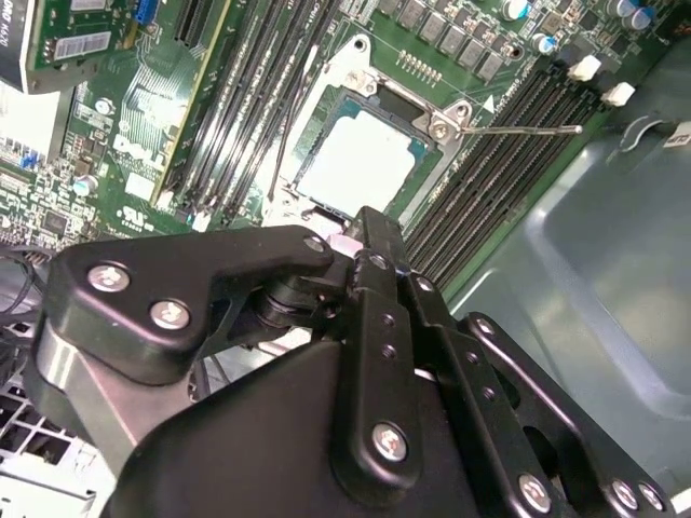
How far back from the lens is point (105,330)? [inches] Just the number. 2.5
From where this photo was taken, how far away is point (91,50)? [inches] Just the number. 6.1
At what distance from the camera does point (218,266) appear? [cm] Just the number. 8.6
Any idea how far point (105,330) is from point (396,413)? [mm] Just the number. 46
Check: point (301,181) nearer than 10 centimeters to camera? no
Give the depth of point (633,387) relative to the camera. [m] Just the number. 0.139
